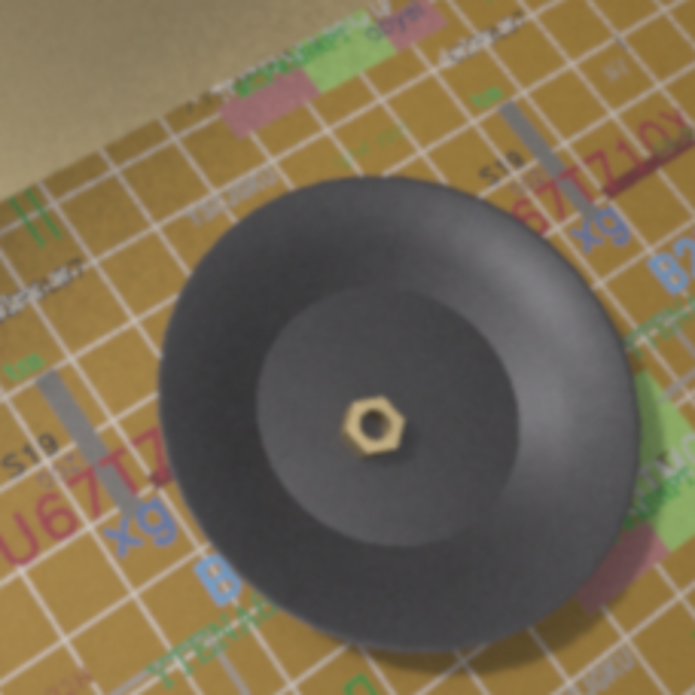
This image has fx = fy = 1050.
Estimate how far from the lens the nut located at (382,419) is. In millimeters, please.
Estimated at 395 mm.
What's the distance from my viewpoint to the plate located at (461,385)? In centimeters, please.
Roughly 41 cm from the viewpoint.
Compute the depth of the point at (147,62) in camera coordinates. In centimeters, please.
Looks like 43 cm.
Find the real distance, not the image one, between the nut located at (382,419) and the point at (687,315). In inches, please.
They're about 6 in apart.
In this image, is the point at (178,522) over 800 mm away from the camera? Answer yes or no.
no
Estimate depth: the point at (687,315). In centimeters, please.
About 46 cm.
